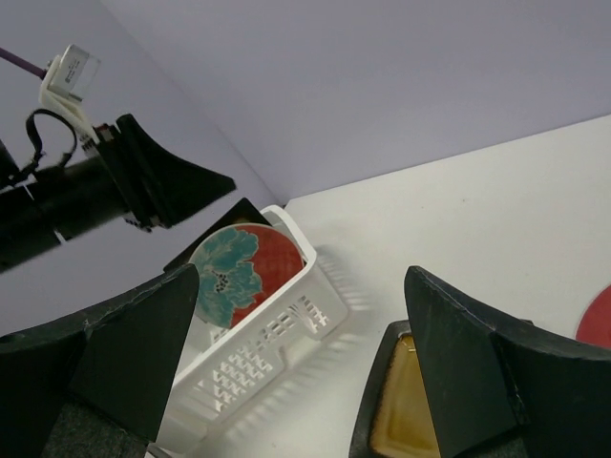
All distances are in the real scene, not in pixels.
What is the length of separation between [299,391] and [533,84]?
2.045 feet

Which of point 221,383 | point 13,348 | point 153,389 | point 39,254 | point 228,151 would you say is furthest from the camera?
point 228,151

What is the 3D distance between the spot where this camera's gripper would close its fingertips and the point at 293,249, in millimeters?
525

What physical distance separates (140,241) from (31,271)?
0.214 m

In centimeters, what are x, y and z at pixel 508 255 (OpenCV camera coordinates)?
(27.0, 4.0, 51.7)

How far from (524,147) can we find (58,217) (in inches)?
27.11

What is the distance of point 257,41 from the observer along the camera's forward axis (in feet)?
2.538

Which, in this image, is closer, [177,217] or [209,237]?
[177,217]

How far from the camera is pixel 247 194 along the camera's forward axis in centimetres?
108.8

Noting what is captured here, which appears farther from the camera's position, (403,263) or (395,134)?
(395,134)

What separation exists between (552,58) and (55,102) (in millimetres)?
657

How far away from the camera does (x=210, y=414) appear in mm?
604

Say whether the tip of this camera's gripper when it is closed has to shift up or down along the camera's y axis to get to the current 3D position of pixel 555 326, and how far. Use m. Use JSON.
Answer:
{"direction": "down", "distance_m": 0.093}

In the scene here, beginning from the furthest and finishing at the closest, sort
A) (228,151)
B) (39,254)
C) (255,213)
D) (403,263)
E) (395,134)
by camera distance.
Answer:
(228,151) > (395,134) > (255,213) > (403,263) > (39,254)

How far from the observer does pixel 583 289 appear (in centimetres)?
42.1

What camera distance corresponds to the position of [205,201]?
1.156 feet

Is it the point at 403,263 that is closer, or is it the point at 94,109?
the point at 403,263

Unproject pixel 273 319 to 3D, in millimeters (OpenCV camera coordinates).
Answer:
(-60, 137, 552)

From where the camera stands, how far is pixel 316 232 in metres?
0.894

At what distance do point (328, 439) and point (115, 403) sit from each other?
46.5 cm

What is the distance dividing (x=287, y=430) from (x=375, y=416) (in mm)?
159

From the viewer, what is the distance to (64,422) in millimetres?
72

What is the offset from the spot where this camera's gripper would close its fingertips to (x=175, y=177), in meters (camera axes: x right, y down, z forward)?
(-0.117, -0.062, 0.181)

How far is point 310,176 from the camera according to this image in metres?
1.023

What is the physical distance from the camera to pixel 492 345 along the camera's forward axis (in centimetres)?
7.5

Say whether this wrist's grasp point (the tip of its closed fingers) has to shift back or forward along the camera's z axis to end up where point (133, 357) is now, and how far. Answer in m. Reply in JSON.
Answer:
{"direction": "back", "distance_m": 0.051}

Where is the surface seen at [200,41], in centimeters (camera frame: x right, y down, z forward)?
(-25.4, -41.5, 83.5)
